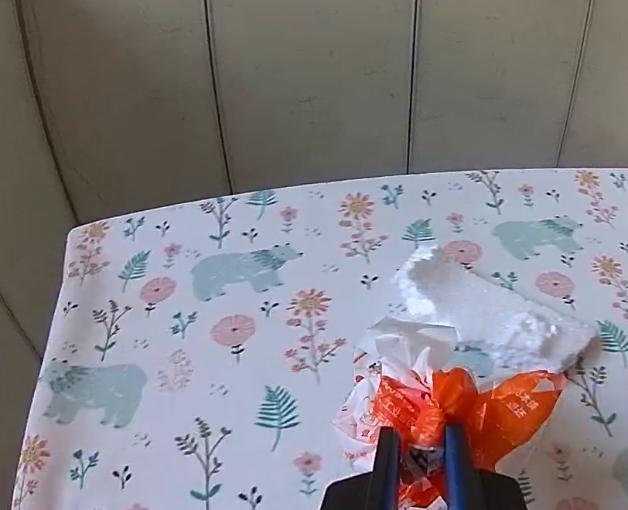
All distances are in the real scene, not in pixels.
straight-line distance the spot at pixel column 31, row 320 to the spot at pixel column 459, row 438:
86 centimetres
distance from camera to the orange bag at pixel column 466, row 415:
11 centimetres
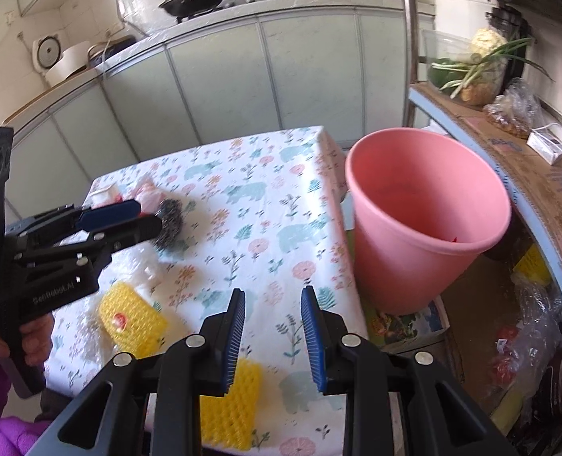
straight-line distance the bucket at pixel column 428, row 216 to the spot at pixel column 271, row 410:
40 centimetres
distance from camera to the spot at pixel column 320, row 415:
14 centimetres
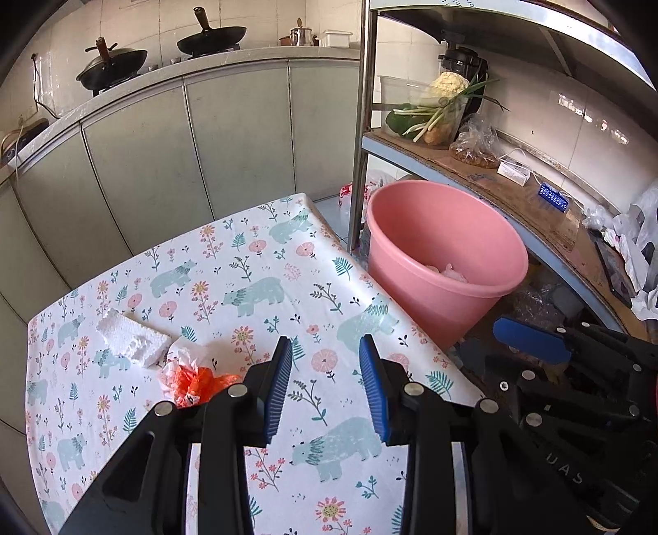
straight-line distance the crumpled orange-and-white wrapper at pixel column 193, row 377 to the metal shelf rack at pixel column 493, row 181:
54 centimetres
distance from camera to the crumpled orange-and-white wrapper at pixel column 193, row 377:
15 centimetres
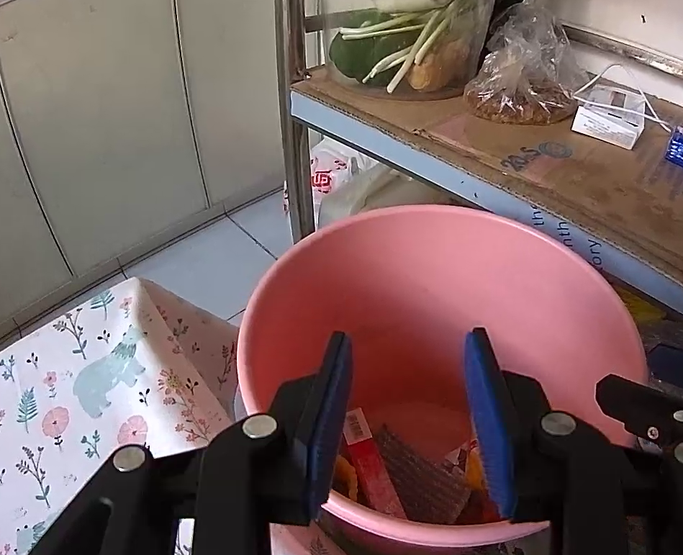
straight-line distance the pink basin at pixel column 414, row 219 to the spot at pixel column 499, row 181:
10 centimetres
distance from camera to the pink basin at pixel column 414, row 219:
30 centimetres
